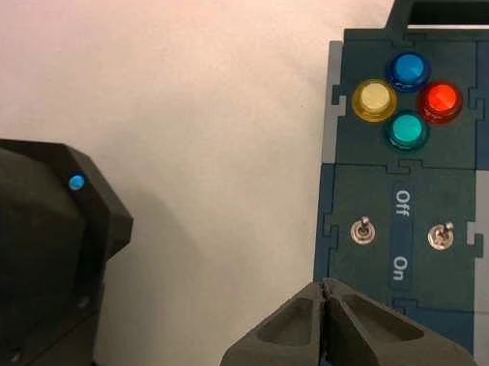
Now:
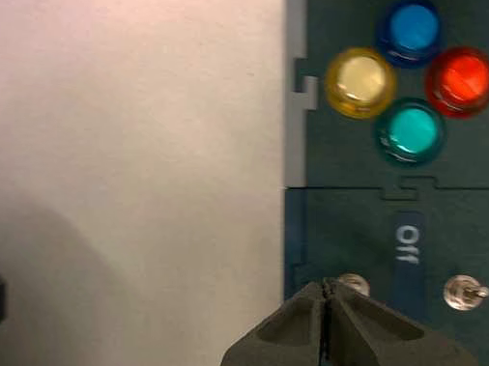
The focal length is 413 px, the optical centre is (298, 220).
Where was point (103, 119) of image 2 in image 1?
[195, 132]
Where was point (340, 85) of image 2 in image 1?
[361, 101]
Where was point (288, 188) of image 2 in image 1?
[323, 164]
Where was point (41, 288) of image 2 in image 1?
[135, 249]
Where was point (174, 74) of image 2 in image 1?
[247, 105]
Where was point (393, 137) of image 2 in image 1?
[395, 134]
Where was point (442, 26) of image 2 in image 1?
[427, 68]
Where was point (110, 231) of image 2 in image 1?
[190, 210]
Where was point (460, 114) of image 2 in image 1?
[439, 121]
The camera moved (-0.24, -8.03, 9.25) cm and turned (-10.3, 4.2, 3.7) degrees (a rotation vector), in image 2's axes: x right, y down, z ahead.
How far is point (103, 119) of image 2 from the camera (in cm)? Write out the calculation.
Same point in image 1: (195, 132)
Lens distortion: small
Corrected for the turn = (195, 132) rotated by (10.3, -4.2, -3.7) degrees = (147, 56)
Parallax in y = 56 − 119 = -63 px
Pixels from centre = 56 − 220 = -164 px
Depth = (focal length × move down − pixels from centre × move ahead) / parallax = (413 × (-8.03) − (-164) × 9.25) / (-63) = (-3316.39 − (-1517)) / (-63) = -1799.39 / (-63) = 28.6 cm
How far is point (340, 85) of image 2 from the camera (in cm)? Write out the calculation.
Same point in image 1: (361, 101)
Lens distortion: small
Corrected for the turn = (361, 101) rotated by (10.3, -4.2, -3.7) degrees = (323, 13)
Parallax in y = 13 − 85 = -72 px
Pixels from centre = 13 − 220 = -207 px
Depth = (focal length × move down − pixels from centre × move ahead) / parallax = (413 × (-8.03) − (-207) × 9.25) / (-72) = (-3316.39 − (-1914.75)) / (-72) = -1401.64 / (-72) = 19.5 cm
